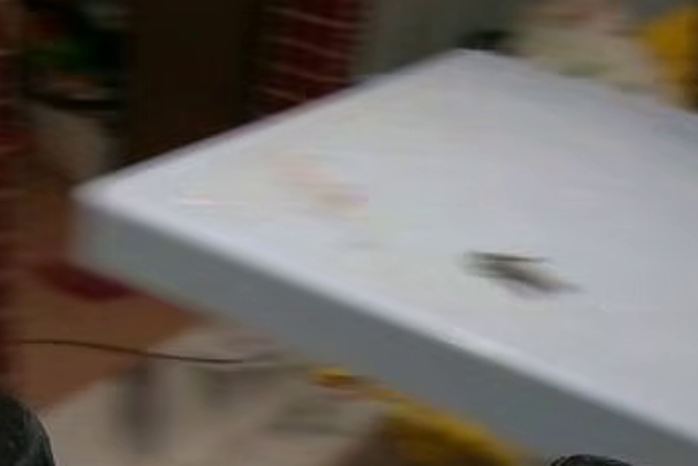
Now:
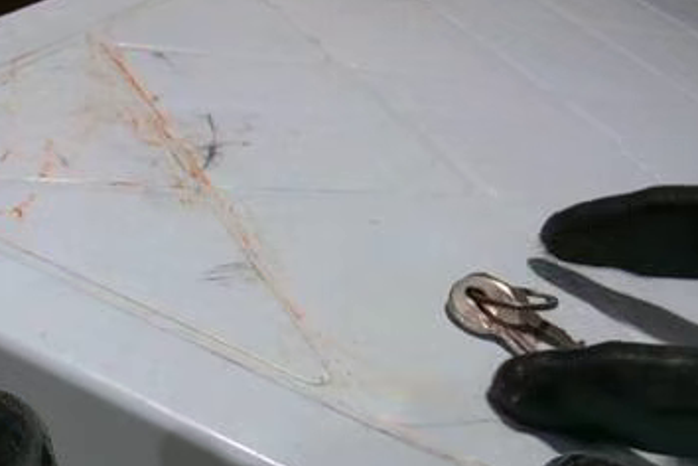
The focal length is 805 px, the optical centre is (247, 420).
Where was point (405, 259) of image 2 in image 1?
[449, 244]
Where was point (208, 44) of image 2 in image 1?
[342, 148]
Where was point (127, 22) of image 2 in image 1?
[295, 138]
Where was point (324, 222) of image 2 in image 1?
[404, 228]
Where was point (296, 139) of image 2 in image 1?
[392, 192]
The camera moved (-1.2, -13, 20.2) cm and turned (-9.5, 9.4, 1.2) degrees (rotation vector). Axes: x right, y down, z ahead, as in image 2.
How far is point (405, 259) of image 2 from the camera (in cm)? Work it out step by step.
Same point in image 1: (449, 244)
Lens distortion: small
Without the rotation = (449, 244) rotated by (9.5, -9.4, -1.2) degrees = (314, 101)
Parallax in y = 101 − 259 = -158 px
Pixels from centre = 101 − 420 = -319 px
Depth = (focal length × move down − pixels from centre × move ahead) ÷ parallax = (805 × (-13) − (-319) × 20.2) ÷ (-158) = (-10465 − (-6443.8)) ÷ (-158) = -4021.2 ÷ (-158) = 25.5 cm
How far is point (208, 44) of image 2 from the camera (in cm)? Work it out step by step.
Same point in image 1: (342, 148)
Lens distortion: small
Without the rotation = (342, 148) rotated by (9.5, -9.4, -1.2) degrees = (204, -10)
Parallax in y = -10 − 44 = -54 px
Pixels from centre = -10 − 420 = -430 px
Depth = (focal length × move down − pixels from centre × move ahead) ÷ parallax = (805 × (-13) − (-430) × 20.2) ÷ (-54) = (-10465 − (-8686)) ÷ (-54) = -1779 ÷ (-54) = 32.9 cm
